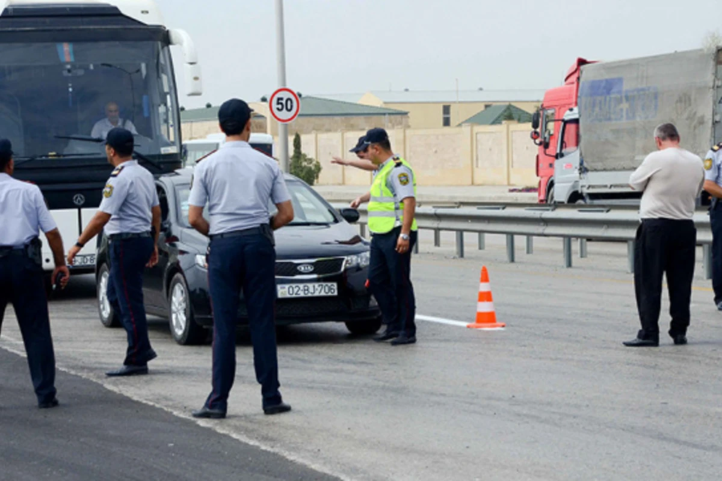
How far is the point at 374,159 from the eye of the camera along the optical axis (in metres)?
10.8

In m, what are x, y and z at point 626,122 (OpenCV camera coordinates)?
(5.32, -2.36, 25.30)

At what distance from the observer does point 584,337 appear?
10891 millimetres

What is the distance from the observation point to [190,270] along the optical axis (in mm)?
10750

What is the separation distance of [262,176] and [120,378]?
2.47 m

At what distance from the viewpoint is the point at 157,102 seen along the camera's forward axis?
1573 centimetres

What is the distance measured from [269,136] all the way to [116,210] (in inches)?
1598

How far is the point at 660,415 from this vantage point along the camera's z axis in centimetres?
742

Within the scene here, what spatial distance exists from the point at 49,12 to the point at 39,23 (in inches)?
10.5

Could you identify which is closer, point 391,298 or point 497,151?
point 391,298

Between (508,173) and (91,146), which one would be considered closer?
(91,146)

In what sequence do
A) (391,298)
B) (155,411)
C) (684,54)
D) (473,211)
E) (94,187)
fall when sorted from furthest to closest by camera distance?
(684,54) > (473,211) > (94,187) > (391,298) > (155,411)

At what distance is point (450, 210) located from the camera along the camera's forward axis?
20.8 meters

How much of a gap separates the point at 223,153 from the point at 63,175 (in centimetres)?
799

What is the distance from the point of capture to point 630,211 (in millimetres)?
18531

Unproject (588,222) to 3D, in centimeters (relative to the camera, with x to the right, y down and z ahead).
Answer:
(326, -26, 1805)

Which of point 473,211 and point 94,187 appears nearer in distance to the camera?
point 94,187

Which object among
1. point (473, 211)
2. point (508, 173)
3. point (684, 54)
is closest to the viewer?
point (473, 211)

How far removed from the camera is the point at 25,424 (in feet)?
24.7

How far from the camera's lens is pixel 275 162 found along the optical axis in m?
7.66

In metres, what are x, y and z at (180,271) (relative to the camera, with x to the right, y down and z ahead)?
(-1.56, 0.27, 10.88)

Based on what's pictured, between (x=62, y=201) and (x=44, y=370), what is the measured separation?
723 cm

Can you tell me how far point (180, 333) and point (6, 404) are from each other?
285 centimetres
